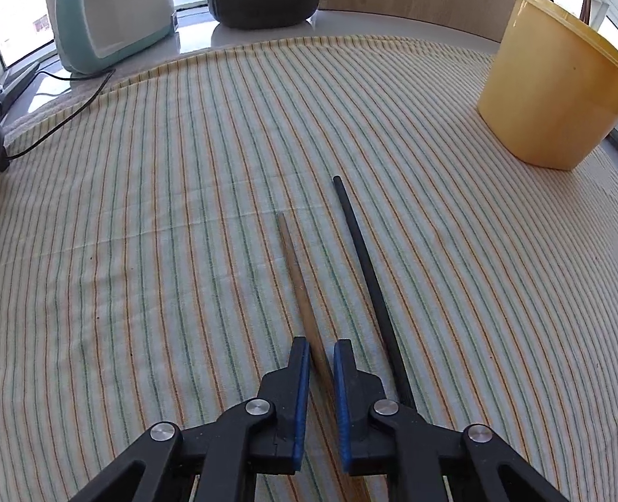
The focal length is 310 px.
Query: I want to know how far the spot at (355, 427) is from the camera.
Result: roughly 7.1 centimetres
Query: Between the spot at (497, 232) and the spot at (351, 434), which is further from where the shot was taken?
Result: the spot at (497, 232)
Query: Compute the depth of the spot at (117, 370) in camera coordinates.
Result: roughly 11.1 centimetres
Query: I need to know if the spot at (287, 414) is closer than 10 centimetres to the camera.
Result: yes
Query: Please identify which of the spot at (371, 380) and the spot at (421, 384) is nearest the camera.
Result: the spot at (371, 380)
